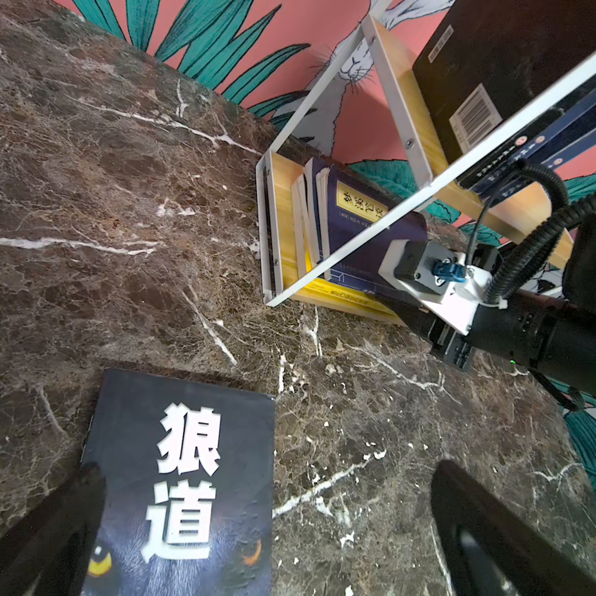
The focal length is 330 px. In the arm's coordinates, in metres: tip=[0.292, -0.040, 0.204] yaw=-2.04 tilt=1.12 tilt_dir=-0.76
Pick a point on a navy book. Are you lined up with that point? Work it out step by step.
Navy book: at (181, 443)
Where the gripper would land, going straight down: (123, 504)
Offset right in the picture ≈ 0.034 m
Offset up in the picture ≈ 0.037 m
Picture right, in the arm's axes = (cos(yaw), sin(yaw)) = (cos(-2.04), sin(-2.04)) = (-0.452, -0.892)
Picture up, in the arm's axes = (-sin(yaw), cos(yaw)) = (0.892, -0.452)
Move = offset right × picture right + offset up × picture up = 0.034 × (-0.452, -0.892) + 0.037 × (0.892, -0.452) = (0.018, -0.047) m
Goal = tip + move = (0.292, -0.040) + (0.018, -0.047) = (0.310, -0.087) m
Length of the move = √(0.018² + (-0.047)²) = 0.050 m
Lined up (within 0.02 m)? 0.050 ≥ 0.02, so no
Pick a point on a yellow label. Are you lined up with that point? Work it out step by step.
Yellow label: at (352, 201)
Where the gripper would land, going straight down: (123, 504)
Offset right in the picture ≈ 0.184 m
Offset up in the picture ≈ 0.288 m
Picture right, in the arm's axes = (cos(yaw), sin(yaw)) = (cos(-2.04), sin(-2.04)) = (-0.452, -0.892)
Picture up, in the arm's axes = (-sin(yaw), cos(yaw)) = (0.892, -0.452)
Move = offset right × picture right + offset up × picture up = 0.184 × (-0.452, -0.892) + 0.288 × (0.892, -0.452) = (0.174, -0.294) m
Goal = tip + move = (0.292, -0.040) + (0.174, -0.294) = (0.466, -0.334) m
Length of the move = √(0.174² + (-0.294)²) = 0.342 m
Lined up (within 0.02 m)? 0.342 ≥ 0.02, so no
